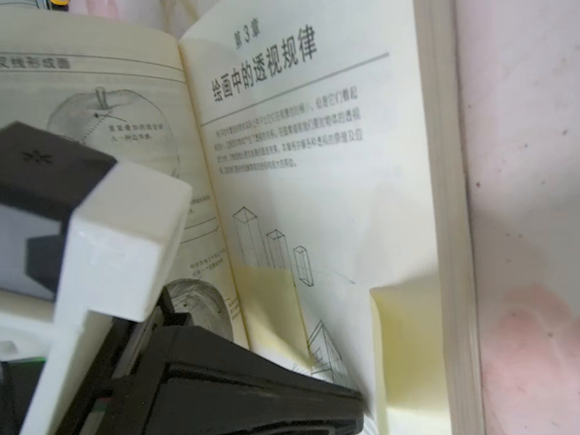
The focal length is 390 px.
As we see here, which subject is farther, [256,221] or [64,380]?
[256,221]

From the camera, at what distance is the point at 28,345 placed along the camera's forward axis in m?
0.136

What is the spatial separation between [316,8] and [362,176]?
5.4cm

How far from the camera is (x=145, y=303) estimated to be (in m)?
0.119

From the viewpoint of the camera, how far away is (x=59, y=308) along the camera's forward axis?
0.120m

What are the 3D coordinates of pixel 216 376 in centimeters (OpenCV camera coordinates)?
(-2.8, 6.0, 16.3)

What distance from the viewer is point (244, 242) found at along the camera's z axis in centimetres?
23.7

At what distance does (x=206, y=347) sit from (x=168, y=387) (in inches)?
0.80

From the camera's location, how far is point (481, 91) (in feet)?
0.346

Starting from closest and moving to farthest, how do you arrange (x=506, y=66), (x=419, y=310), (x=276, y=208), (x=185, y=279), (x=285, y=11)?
(x=506, y=66) < (x=419, y=310) < (x=285, y=11) < (x=276, y=208) < (x=185, y=279)

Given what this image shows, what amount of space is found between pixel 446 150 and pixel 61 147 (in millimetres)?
112

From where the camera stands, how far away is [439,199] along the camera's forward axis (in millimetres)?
113

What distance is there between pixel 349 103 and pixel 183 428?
0.122m

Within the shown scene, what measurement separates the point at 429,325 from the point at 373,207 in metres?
0.043

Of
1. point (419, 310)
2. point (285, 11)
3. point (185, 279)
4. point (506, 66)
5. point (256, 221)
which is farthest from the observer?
point (185, 279)

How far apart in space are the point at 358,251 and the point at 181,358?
0.267 feet

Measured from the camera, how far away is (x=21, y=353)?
0.141 meters

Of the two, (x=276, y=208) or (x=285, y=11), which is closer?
(x=285, y=11)

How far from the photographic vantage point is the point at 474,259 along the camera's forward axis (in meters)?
0.118

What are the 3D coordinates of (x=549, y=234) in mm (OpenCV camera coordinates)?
(72, 4, 96)

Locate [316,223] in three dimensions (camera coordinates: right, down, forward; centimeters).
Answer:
(1.2, 0.3, 16.8)

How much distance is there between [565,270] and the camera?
9.4 centimetres

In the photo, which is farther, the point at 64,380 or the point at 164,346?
the point at 164,346
